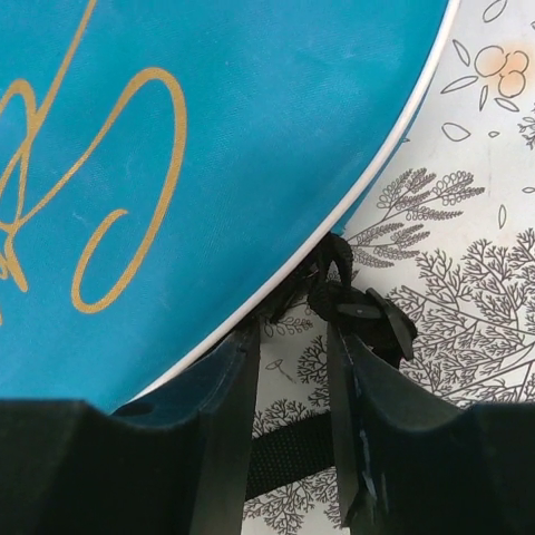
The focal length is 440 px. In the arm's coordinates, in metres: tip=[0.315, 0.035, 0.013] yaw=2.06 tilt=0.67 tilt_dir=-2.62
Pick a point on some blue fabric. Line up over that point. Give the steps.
Blue fabric: pixel (298, 88)
Spot straight below the gripper: (293, 325)
Offset right in the picture ≈ 0.002 m
Offset up in the picture ≈ 0.076 m
Picture right, in the arm's axes = (cos(yaw), sin(yaw)) = (cos(2.06), sin(2.06)) = (-0.470, 0.883)
Picture up, in the arm's axes = (-sin(yaw), cos(yaw)) = (-0.883, -0.470)
Move = offset right × picture right + offset up × picture up = 0.002 × (-0.470, 0.883) + 0.076 × (-0.883, -0.470) = (-0.068, -0.034) m
Target = tip + move = (0.315, 0.035) + (-0.068, -0.034) = (0.247, 0.001) m
Distance to move = √((-0.068)² + (-0.034)²) = 0.076 m
Lined up to begin with (within 0.02 m)? 0.076 ≥ 0.02, so no
